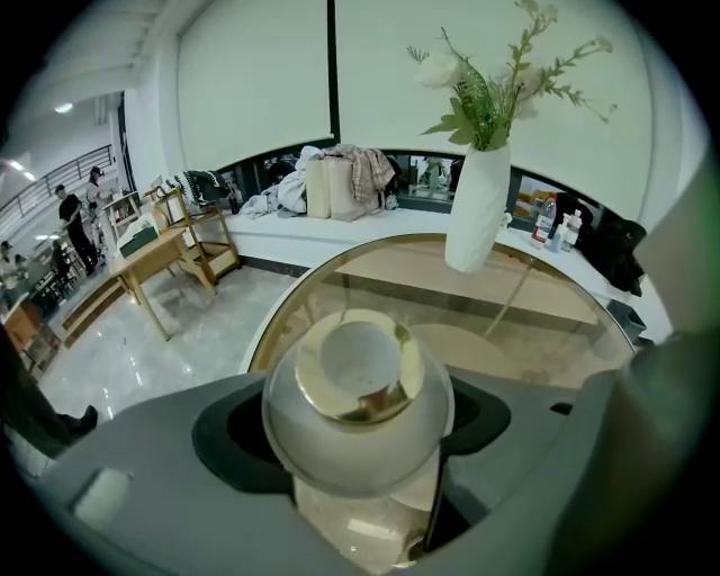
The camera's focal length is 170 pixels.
Q1. Range to the container @ <357, 372>? (in mm)
A1. 70

Q2. hey which is further back, the white vase @ <478, 208> or pixel <381, 415>
A2. white vase @ <478, 208>

Q3. depth from camera for pixel <315, 234>
(in mm)
A3. 808

Q4. Given pixel <449, 177> and pixel <302, 270>, return the one closer to the camera.
A4. pixel <449, 177>

Q5. Estimate the camera's range to pixel <253, 288>. (in mm)
A5. 1008

Q6. In this image, is pixel <455, 395> over 40 millimetres away from the camera? (Y/N)
A6. Y

Q7. Where along the depth axis is pixel <428, 415>, counting from the camera? (in mm)
A7. 66

